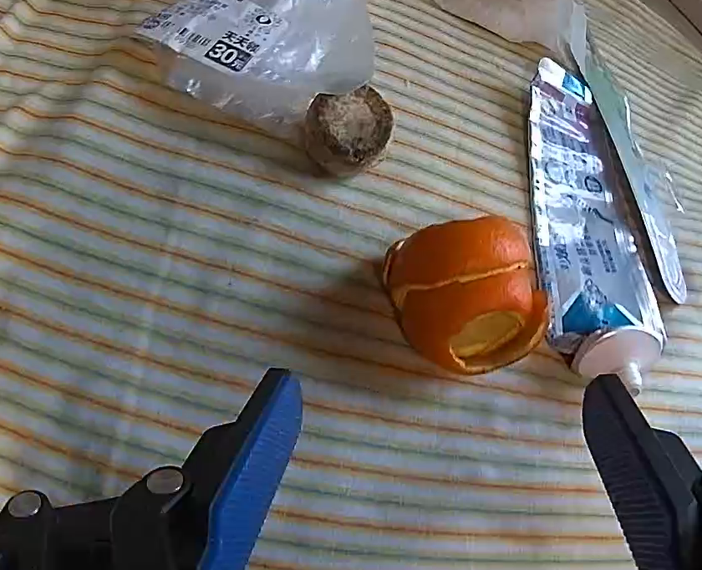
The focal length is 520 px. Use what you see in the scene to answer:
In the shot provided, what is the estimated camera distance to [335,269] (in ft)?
0.599

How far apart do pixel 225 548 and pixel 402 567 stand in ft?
0.326

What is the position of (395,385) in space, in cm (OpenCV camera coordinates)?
(1.5, 3.5, 17.5)

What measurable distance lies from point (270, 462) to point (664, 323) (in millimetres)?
194

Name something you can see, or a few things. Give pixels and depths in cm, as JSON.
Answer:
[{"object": "crumpled plastic bag", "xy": [278, 12], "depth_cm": 18.6}, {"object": "squeezed toothpaste tube", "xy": [584, 213], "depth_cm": 22.0}, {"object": "orange peel", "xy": [466, 292], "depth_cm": 15.1}, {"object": "striped cloth", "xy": [119, 306], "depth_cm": 15.8}]

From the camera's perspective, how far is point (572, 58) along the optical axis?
24.5 centimetres

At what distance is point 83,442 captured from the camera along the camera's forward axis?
0.463 feet

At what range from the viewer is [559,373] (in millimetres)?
191

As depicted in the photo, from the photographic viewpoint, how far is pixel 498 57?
0.243 m

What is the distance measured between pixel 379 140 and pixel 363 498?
0.125m

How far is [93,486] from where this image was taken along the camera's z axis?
0.137 metres

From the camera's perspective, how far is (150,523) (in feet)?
0.234

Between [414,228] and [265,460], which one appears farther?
[414,228]

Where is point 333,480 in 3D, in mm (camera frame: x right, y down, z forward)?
(-7, 63, 158)

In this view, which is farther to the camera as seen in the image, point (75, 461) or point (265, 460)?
point (75, 461)

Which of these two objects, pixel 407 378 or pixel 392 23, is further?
pixel 392 23

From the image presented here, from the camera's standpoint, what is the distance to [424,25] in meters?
0.235

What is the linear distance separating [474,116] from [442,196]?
0.163 ft
